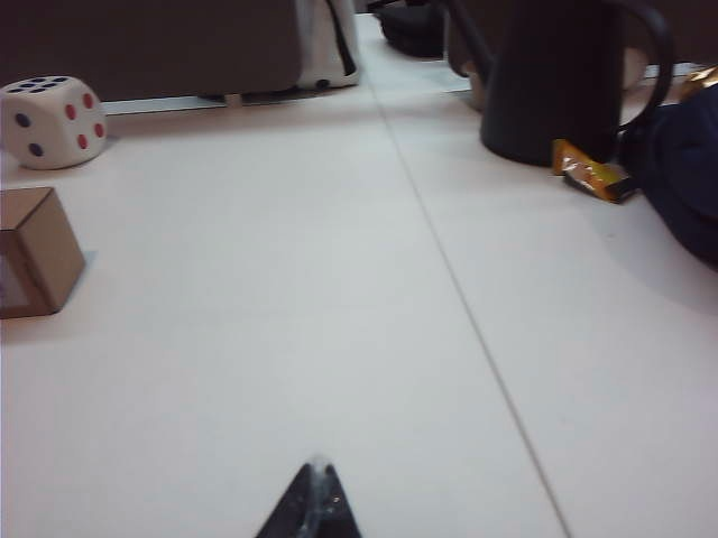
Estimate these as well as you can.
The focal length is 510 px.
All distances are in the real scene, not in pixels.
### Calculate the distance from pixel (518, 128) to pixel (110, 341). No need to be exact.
42 cm

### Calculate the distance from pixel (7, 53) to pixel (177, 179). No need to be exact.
33 cm

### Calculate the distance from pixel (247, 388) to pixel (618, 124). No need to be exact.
45 cm

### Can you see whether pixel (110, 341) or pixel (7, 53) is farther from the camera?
pixel (7, 53)

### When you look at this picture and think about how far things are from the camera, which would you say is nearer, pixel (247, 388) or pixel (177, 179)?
pixel (247, 388)

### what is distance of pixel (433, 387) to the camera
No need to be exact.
29 cm

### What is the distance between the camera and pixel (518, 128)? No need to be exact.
52 cm

